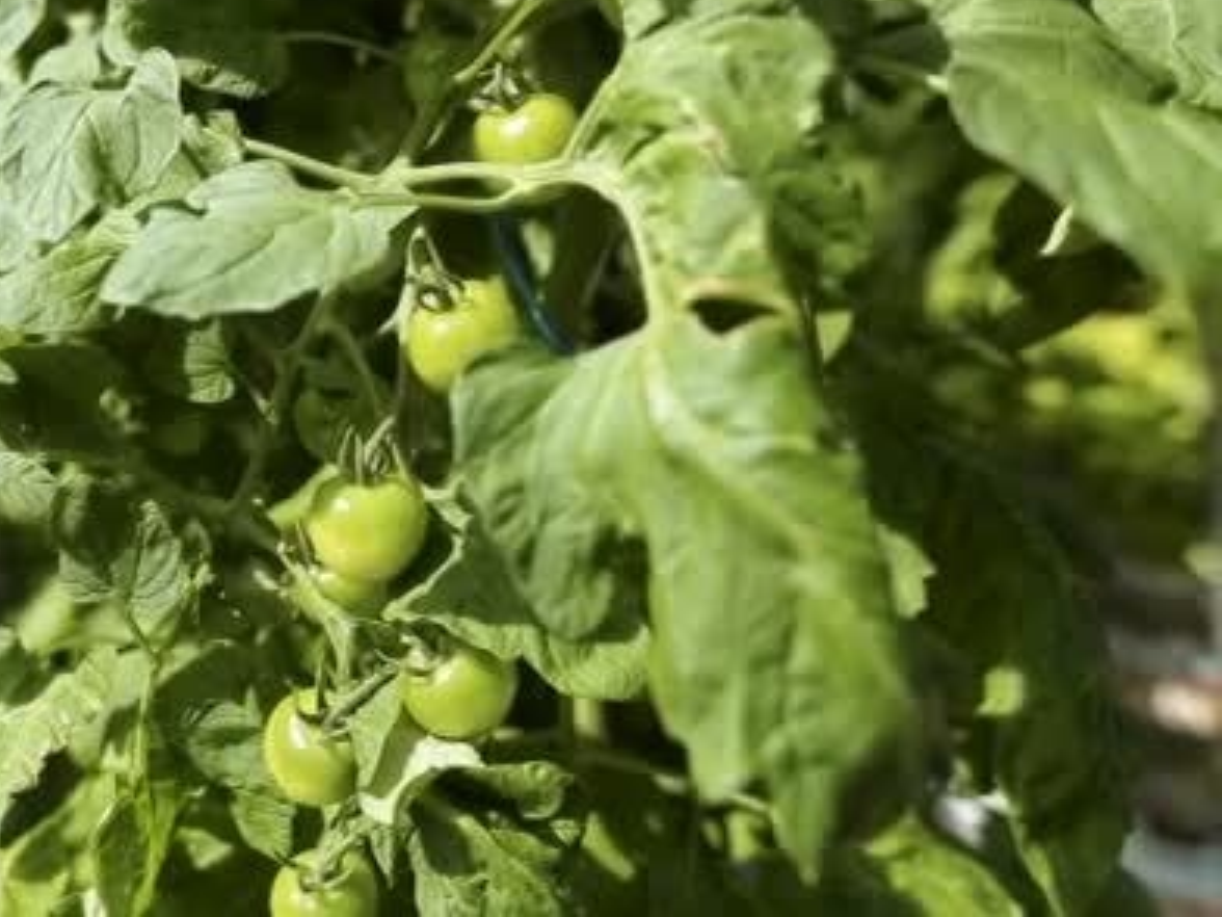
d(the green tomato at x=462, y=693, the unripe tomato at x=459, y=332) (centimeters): 10.1
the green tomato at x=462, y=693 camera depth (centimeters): 67.2
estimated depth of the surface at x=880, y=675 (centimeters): 51.7
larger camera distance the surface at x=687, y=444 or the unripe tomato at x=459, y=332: unripe tomato at x=459, y=332
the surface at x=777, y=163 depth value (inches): 22.6
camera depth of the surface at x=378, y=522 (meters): 0.667
